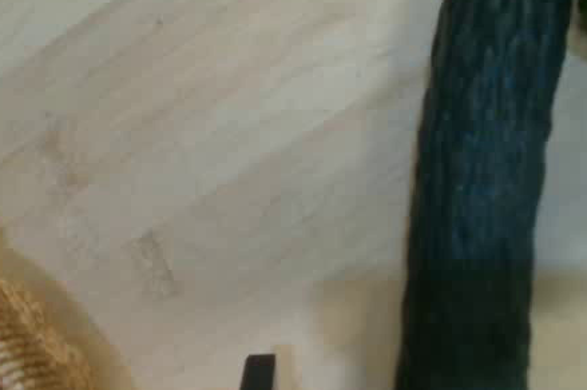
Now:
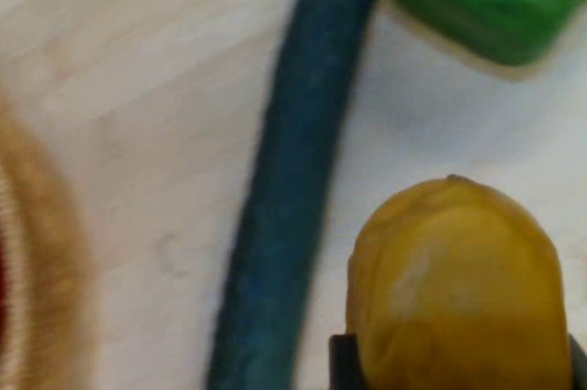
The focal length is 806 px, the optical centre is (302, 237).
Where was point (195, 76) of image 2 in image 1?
[279, 165]
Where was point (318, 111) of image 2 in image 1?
[507, 216]
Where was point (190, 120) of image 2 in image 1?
[279, 230]
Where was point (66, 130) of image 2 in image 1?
[90, 258]
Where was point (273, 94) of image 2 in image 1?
[430, 195]
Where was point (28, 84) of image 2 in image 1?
[25, 196]
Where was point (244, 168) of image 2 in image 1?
[370, 294]
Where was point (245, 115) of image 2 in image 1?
[362, 215]
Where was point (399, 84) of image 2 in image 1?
out of view
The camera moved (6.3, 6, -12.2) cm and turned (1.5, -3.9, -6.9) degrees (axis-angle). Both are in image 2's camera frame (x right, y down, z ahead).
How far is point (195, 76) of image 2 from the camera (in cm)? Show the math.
In image 1: (279, 165)
Lens distortion: small
Corrected for the turn = (279, 165) rotated by (-1.5, 3.9, 6.9) degrees = (341, 187)
Shift in x = 341 − 195 = 146 px
Pixels from centre = 341 − 302 = 39 px
Depth = (focal length × move right − pixels from centre × move ahead) / shift = (806 × 6.3 − 39 × (-12.2)) / 146 = (5077.8 − (-475.8)) / 146 = 5553.6 / 146 = 38.0 cm
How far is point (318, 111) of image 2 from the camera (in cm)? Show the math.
In image 1: (507, 216)
Lens distortion: small
Corrected for the turn = (507, 216) rotated by (-1.5, 3.9, 6.9) degrees = (566, 265)
Shift in x = 566 − 318 = 248 px
Pixels from centre = 566 − 302 = 264 px
Depth = (focal length × move right − pixels from centre × move ahead) / shift = (806 × 6.3 − 264 × (-12.2)) / 248 = (5077.8 − (-3220.8)) / 248 = 8298.6 / 248 = 33.5 cm
